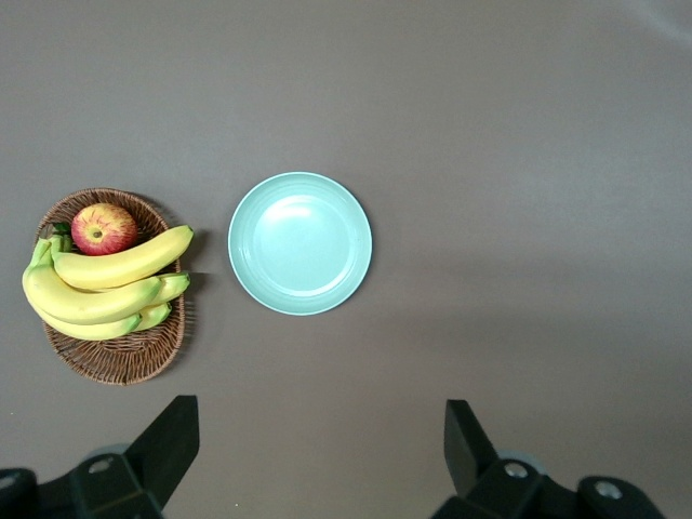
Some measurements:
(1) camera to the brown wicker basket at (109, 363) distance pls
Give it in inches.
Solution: 24.0 inches
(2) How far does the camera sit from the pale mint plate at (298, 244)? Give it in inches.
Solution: 23.5 inches
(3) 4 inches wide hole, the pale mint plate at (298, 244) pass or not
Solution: no
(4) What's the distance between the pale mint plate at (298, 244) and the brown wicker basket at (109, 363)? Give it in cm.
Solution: 33.0 centimetres
